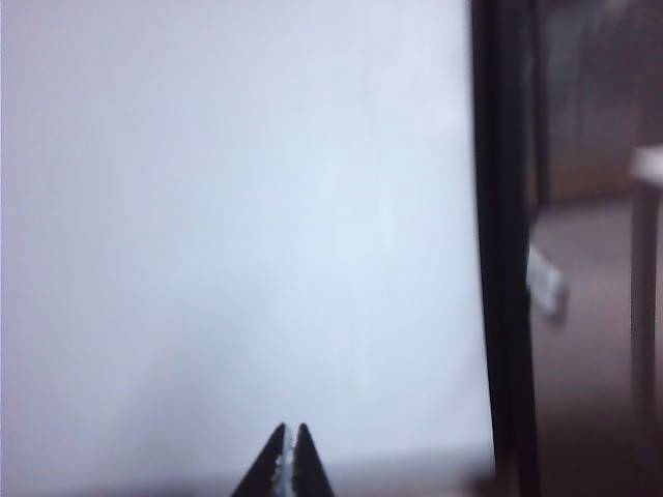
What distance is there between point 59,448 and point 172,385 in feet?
0.476

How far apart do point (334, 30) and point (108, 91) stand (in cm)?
18.1

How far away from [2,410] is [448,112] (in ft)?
1.671

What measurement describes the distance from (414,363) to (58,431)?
362mm

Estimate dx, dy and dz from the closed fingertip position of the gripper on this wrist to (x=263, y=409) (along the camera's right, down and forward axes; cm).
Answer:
(-6.3, 12.2, 36.5)

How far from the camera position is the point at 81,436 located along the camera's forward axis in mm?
475

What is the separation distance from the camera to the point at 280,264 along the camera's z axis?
0.414 meters

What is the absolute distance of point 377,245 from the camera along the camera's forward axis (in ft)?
1.330

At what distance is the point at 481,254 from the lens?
15.96 inches

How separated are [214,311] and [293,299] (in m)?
0.073

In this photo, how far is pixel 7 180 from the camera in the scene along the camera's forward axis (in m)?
0.397

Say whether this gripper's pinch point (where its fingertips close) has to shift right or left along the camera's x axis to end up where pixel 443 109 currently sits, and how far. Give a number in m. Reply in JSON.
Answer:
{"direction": "right", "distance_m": 0.091}

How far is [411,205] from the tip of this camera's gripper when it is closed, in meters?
0.313

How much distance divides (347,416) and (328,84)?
307 millimetres

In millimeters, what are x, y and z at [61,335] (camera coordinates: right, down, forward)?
(-258, 83, 443)

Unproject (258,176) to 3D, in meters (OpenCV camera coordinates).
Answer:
(-0.065, -0.058, 0.388)

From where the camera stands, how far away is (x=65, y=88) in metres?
0.368

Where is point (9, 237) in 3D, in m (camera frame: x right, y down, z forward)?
(-0.287, -0.008, 0.414)

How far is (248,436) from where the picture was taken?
0.470 meters

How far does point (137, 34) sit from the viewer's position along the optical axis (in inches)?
13.83

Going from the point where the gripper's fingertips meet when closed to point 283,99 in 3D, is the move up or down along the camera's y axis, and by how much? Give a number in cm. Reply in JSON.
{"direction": "up", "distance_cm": 15.1}

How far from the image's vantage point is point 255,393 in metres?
0.456
